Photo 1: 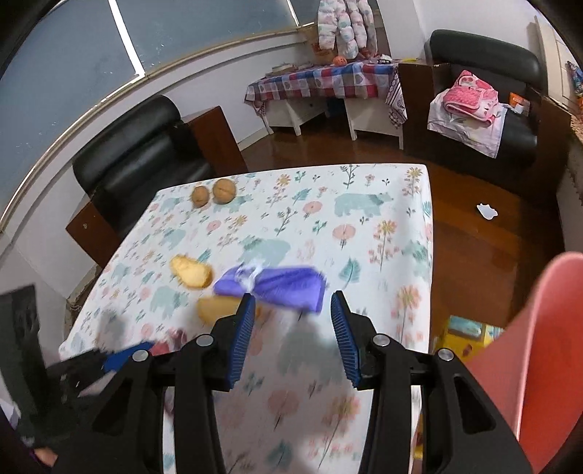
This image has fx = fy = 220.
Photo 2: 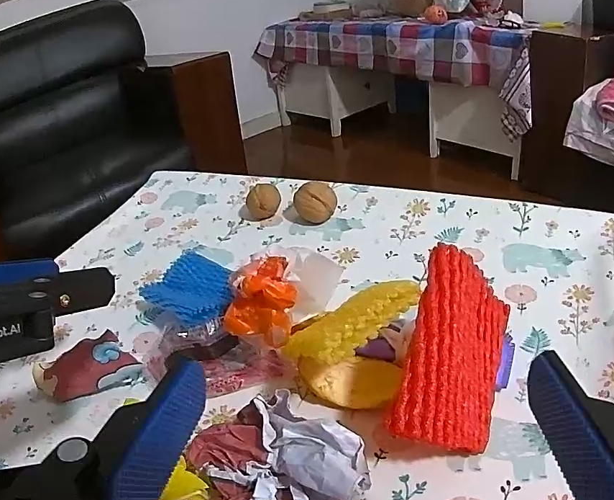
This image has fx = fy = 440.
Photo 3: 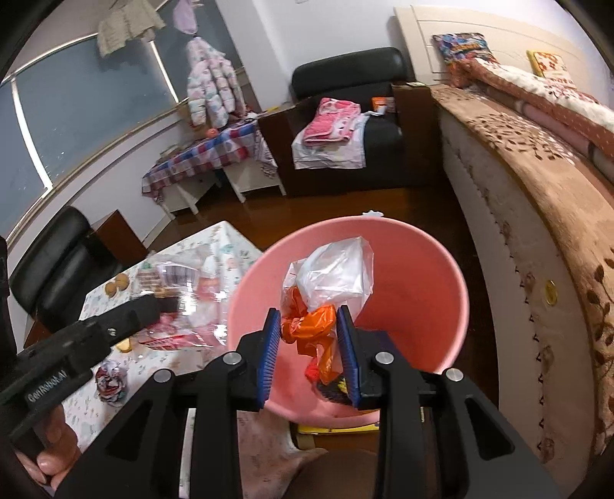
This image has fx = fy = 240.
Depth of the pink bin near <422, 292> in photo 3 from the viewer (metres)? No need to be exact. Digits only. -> 0.25
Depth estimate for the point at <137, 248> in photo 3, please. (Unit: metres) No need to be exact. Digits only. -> 1.02
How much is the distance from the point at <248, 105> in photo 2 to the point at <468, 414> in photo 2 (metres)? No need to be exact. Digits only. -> 2.10
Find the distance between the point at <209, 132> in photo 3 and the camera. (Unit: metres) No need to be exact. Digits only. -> 1.33
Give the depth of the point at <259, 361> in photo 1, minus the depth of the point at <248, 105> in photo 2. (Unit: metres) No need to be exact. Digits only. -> -1.94
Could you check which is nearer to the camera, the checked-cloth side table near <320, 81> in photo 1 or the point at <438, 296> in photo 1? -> point at <438, 296> in photo 1
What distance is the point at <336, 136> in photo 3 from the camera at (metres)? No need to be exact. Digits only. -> 1.00
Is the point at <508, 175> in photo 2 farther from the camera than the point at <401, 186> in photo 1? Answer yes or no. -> yes
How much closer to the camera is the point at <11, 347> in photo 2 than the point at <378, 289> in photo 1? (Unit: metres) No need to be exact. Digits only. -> 0.05
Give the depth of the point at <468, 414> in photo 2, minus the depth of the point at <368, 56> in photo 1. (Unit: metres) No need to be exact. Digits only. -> -0.91
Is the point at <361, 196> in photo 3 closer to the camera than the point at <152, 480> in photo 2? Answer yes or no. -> no
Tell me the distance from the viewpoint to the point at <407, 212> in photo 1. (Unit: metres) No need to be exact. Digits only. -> 0.21
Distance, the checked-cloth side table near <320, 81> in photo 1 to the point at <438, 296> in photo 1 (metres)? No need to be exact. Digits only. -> 1.31
